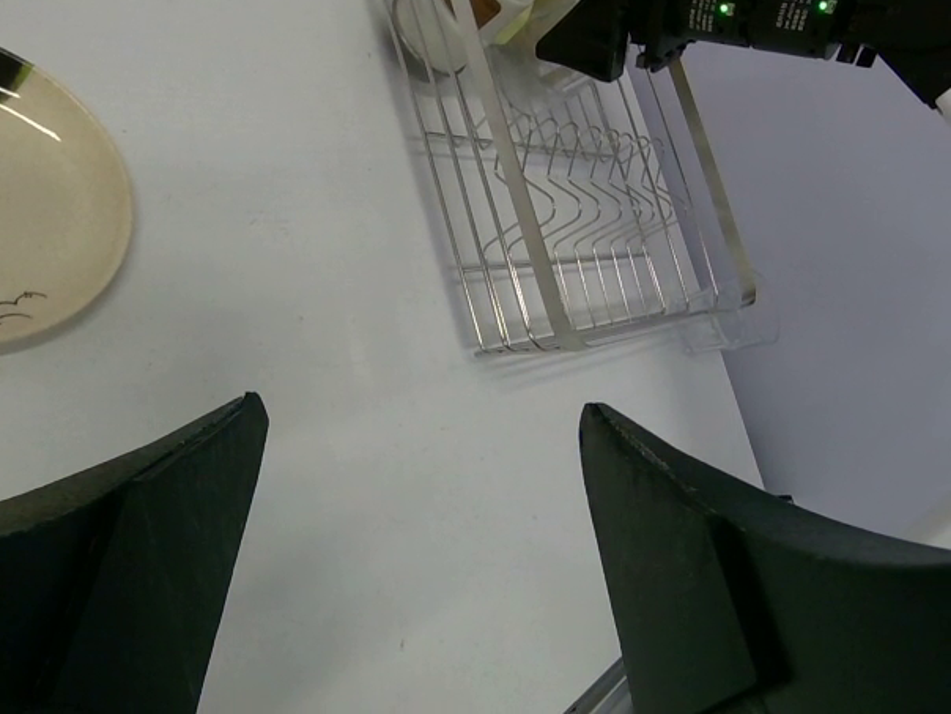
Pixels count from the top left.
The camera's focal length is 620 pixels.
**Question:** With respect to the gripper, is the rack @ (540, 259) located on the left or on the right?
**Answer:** Right

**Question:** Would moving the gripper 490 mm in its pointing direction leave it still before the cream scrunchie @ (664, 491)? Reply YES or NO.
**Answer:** Not visible

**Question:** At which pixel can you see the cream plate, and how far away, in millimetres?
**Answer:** (22, 226), 297 mm

